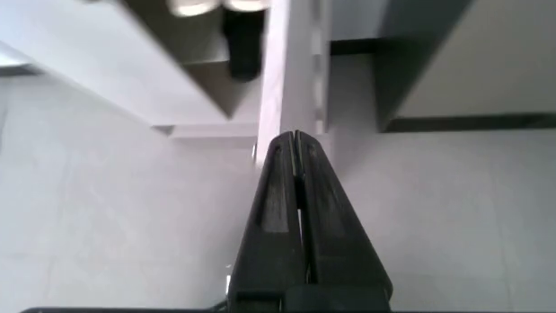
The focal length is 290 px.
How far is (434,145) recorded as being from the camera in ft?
3.260

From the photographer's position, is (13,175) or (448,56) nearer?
(448,56)

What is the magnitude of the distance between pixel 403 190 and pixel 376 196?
9.0 centimetres

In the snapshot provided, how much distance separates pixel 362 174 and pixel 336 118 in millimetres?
219

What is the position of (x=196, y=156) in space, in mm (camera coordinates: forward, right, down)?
(1104, -308, 1)

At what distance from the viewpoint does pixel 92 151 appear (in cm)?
117.3

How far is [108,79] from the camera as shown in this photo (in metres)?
0.632

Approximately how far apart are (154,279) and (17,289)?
600 mm

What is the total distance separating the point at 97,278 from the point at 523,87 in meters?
1.435

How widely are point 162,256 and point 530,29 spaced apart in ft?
3.801

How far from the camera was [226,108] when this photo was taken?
92.3 cm

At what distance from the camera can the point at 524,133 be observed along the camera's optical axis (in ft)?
3.147

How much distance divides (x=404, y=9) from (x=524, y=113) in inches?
18.53

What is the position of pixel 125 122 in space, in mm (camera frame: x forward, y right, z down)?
(1168, -612, -135)

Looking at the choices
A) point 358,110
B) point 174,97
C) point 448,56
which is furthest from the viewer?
point 358,110

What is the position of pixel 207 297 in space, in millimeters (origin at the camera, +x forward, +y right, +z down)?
(1024, -246, 493)

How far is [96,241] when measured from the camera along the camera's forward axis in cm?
111.5

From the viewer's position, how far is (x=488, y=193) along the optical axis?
0.949 meters

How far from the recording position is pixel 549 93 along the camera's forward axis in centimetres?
67.6

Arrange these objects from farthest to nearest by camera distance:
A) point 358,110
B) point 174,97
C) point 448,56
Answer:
point 358,110 > point 174,97 > point 448,56

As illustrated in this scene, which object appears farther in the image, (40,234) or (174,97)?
(40,234)

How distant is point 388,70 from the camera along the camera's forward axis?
0.819 meters

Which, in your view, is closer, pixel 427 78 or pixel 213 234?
pixel 427 78
